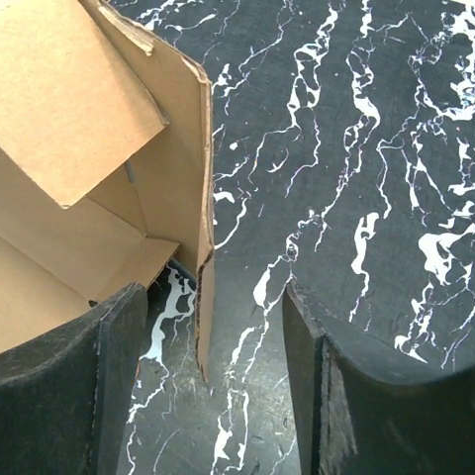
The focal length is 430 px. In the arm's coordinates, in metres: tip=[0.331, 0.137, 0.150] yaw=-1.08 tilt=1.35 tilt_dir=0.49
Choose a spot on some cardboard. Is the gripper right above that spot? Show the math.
Cardboard: pixel (13, 187)
Where the gripper would land: (220, 370)
Offset right in the picture ~ -0.157 m
Offset up in the picture ~ 0.134 m
Picture right, in the arm's axes = (cos(yaw), sin(yaw)) = (cos(-1.08), sin(-1.08)) = (0.471, -0.882)
Picture up, in the arm's axes = (-sin(yaw), cos(yaw)) = (0.882, 0.471)
Move = offset right * picture right + offset up * picture up = -0.157 * (0.471, -0.882) + 0.134 * (0.882, 0.471) = (0.044, 0.202) m
New position = tip + move = (0.331, 0.137) + (0.044, 0.202) = (0.375, 0.339) m
Length of the move = sqrt(0.044**2 + 0.202**2) = 0.207 m
Lined up (within 0.02 m)? 0.207 >= 0.02, so no
